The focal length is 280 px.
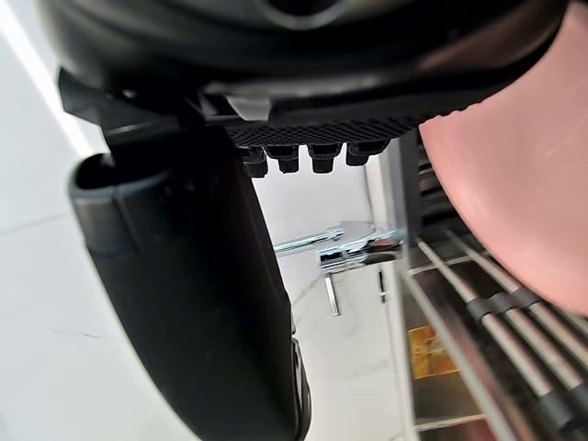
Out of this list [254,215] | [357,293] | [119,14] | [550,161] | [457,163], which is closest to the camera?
[119,14]

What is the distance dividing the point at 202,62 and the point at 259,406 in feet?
0.235

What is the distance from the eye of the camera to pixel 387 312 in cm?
51.5

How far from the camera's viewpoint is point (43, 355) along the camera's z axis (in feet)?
1.756

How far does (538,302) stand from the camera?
0.604 ft

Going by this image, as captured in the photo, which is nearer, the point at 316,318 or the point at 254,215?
the point at 254,215

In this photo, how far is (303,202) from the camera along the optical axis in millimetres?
433

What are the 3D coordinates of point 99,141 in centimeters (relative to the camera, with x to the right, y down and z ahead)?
(-27.8, -11.9, 39.2)

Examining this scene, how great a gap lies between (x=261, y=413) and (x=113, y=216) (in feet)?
0.181

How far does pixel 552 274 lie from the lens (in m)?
0.176

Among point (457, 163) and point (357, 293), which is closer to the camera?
point (457, 163)

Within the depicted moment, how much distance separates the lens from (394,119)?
0.063m

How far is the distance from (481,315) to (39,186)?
570mm

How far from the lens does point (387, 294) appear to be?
0.501 m

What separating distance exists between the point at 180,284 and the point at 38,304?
634 millimetres

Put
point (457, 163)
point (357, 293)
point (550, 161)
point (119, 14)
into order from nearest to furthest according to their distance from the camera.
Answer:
point (119, 14)
point (550, 161)
point (457, 163)
point (357, 293)

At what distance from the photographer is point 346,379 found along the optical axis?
0.584 metres

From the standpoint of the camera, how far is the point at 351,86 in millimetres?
49

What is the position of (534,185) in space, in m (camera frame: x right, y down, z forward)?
(0.152, -0.026, 0.178)

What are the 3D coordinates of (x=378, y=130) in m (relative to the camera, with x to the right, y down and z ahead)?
(0.021, -0.025, 0.074)

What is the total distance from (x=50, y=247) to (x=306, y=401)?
21.29 inches

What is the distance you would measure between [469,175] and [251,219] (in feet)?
0.706

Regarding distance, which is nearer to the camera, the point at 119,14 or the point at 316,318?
the point at 119,14
